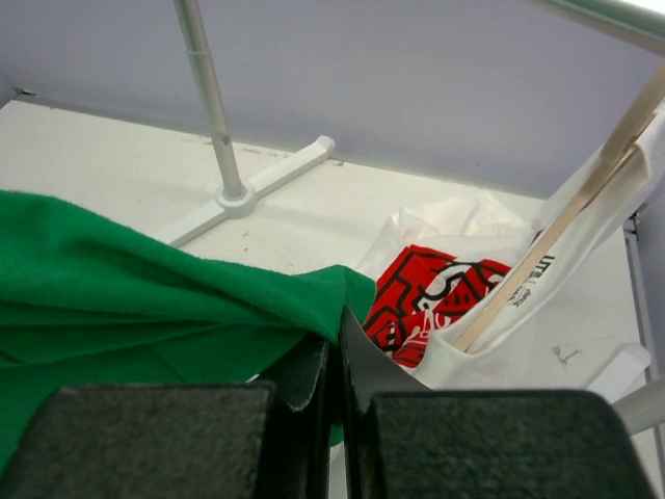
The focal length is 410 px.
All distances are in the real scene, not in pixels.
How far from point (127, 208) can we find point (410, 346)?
1.603 feet

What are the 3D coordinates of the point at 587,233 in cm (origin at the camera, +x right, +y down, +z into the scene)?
(14.8, -1.3, 24.3)

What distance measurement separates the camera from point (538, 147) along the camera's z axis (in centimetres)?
61.4

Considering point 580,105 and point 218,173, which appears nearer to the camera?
point 580,105

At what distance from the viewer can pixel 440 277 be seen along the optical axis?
0.509 metres

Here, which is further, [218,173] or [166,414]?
[218,173]

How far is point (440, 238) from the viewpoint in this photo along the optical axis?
1.871 feet

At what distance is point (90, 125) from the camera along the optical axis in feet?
2.424

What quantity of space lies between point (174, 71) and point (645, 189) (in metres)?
0.687

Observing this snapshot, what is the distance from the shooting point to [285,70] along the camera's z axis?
0.621 metres

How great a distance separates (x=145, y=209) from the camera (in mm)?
629

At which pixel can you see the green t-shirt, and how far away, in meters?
(157, 300), 0.120 meters

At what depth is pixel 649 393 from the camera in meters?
0.256

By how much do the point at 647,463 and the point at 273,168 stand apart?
61.0 centimetres

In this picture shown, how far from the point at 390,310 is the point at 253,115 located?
0.424 meters

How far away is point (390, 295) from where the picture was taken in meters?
0.527

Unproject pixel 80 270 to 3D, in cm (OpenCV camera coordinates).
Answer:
(-7.8, 0.4, 12.1)

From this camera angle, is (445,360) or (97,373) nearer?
(97,373)
